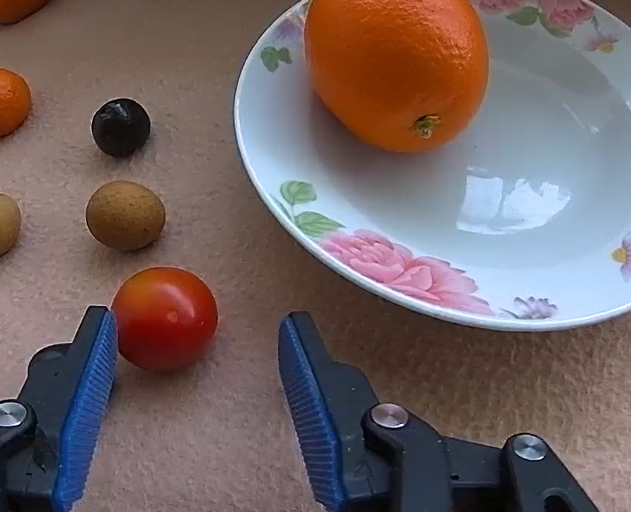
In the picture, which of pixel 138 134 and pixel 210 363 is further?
pixel 138 134

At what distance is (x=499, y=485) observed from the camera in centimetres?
7.6

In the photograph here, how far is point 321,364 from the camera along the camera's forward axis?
0.340ft

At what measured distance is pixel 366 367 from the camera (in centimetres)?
13.8

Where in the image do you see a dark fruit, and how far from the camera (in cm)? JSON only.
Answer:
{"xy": [120, 127], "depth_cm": 17.8}

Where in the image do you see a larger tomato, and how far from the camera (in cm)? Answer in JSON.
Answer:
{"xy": [163, 320], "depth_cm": 12.4}

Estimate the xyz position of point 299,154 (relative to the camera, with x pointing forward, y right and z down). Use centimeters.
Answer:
(15.7, -0.5, -3.3)

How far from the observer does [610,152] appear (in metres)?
0.160

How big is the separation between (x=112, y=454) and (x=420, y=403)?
0.088 metres

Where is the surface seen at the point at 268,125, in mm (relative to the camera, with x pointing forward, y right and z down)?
(159, -15, -43)

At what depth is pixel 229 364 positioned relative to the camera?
0.462 ft

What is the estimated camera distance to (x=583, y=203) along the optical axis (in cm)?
15.3

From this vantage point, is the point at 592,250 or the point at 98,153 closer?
the point at 592,250

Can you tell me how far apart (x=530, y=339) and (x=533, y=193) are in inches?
2.06

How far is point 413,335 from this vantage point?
142 millimetres

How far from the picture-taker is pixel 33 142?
0.659ft

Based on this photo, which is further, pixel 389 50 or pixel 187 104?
pixel 187 104

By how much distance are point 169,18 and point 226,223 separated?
150 millimetres

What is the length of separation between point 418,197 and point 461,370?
0.059m
